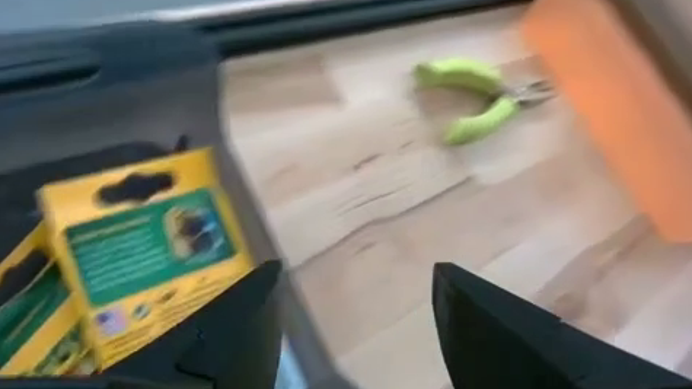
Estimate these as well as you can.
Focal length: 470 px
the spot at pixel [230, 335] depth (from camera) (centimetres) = 6.9
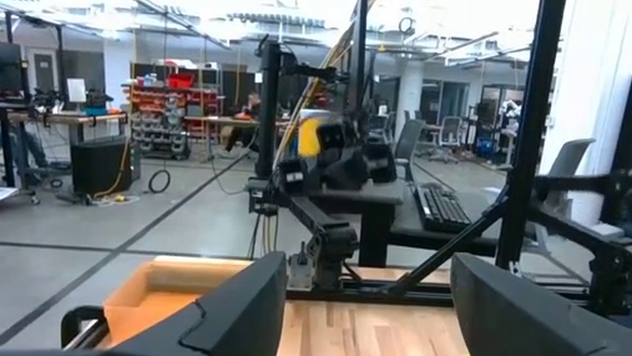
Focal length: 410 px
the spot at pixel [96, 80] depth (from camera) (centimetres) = 483.3
